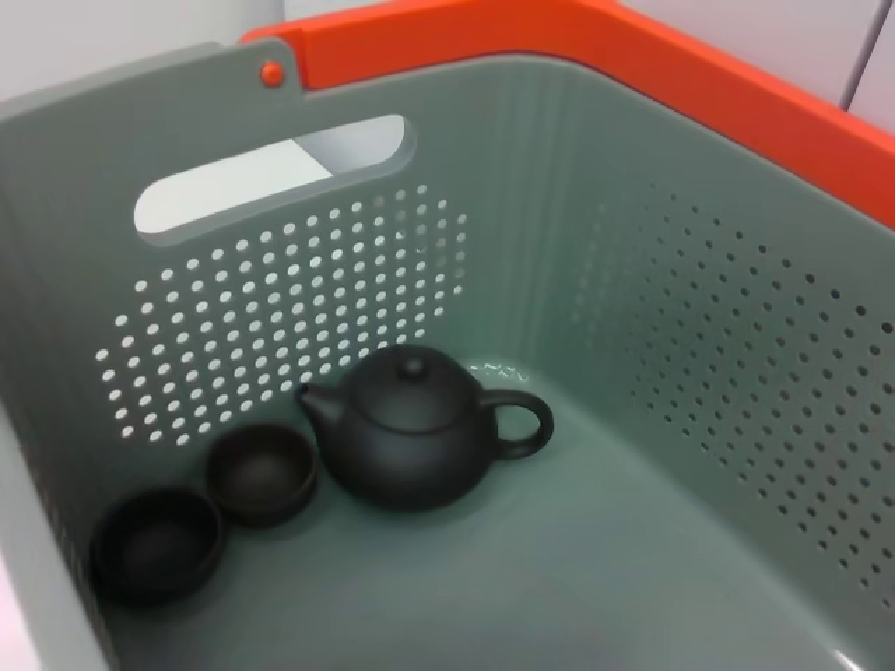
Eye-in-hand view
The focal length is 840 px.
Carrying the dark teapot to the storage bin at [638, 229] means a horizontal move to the right in the frame.
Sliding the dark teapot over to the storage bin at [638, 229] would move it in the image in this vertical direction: up.
